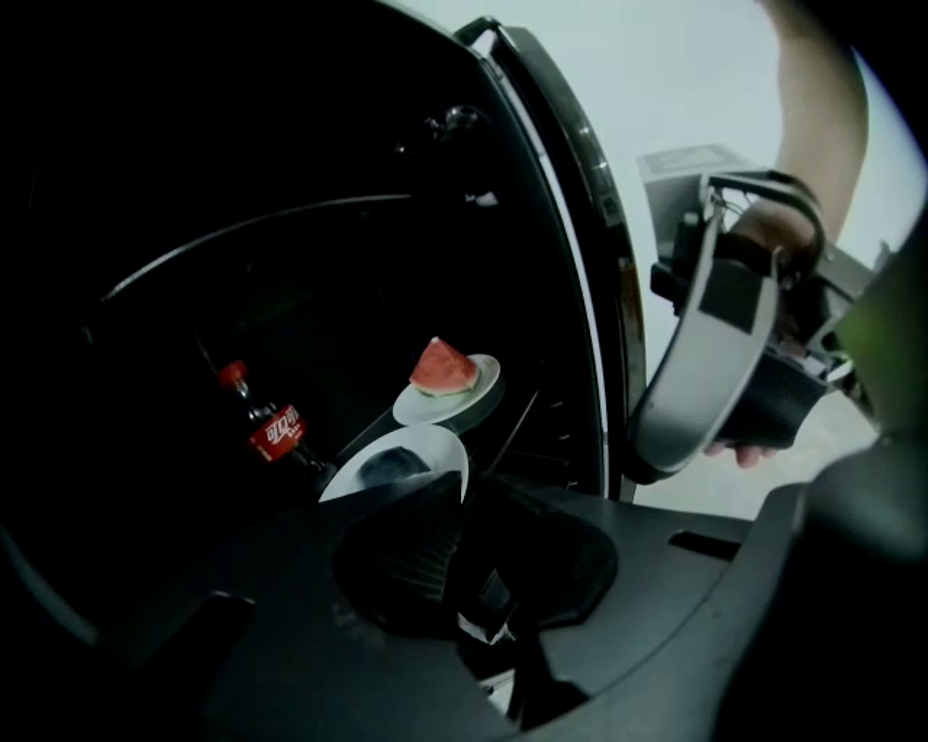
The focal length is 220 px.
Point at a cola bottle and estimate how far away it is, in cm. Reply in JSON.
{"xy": [268, 428], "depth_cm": 14.2}
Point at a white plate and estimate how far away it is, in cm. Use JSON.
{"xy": [395, 468], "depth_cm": 16.1}
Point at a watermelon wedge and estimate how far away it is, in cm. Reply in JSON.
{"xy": [442, 370], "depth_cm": 25.0}
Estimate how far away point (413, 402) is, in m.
0.27
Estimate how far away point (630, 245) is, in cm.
17.9
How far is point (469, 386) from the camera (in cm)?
23.9
